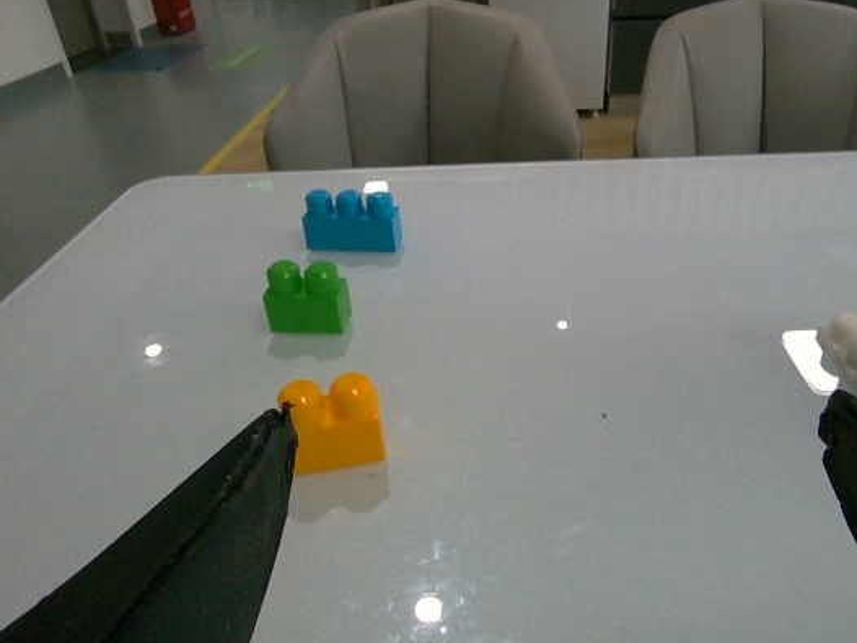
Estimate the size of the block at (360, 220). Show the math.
Actual span ≈ 10.0 cm
Endpoints: (303, 219), (399, 222)
Span in the image = √((399 − 303)² + (222 − 219)²) = 96 px
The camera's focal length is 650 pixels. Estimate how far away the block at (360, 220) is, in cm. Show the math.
Depth = focal length × actual span / span in the image = 650 × 10.0 / 96 = 67.7 cm
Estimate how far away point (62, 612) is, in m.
0.061
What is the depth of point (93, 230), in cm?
76.7
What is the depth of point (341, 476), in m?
0.417
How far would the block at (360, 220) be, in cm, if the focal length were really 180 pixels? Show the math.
Depth = focal length × actual span / span in the image = 180 × 10.0 / 96 = 18.8 cm
